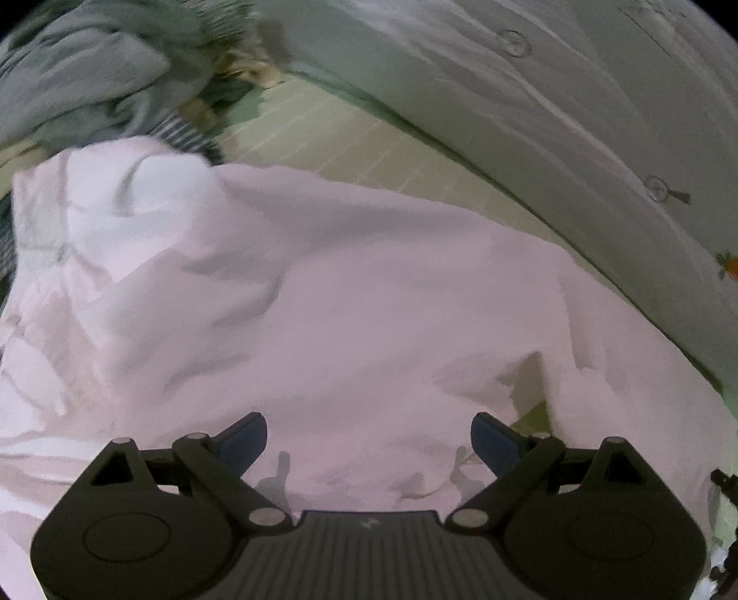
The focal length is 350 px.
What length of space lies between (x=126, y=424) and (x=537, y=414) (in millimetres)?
306

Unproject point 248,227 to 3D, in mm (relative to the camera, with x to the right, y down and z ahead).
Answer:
(-101, -85, 263)

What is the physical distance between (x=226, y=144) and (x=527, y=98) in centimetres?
30.6

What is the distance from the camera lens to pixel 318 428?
21.2 centimetres

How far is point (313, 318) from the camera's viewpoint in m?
0.24

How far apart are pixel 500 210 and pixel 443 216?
76mm

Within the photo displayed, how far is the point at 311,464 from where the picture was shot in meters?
0.20

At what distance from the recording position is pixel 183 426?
0.634 feet

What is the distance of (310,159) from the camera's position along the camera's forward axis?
12.13 inches

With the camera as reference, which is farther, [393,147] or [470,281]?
[393,147]

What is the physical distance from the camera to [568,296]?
305 millimetres

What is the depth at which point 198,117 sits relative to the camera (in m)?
0.27

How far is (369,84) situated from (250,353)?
0.34m

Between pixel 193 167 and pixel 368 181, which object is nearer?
pixel 193 167

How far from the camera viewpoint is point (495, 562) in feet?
0.15

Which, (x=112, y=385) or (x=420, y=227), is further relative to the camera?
(x=420, y=227)

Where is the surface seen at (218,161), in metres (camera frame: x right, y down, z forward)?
(-0.142, -0.157, 0.267)

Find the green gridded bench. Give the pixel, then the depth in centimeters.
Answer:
(351, 139), 33.3 centimeters
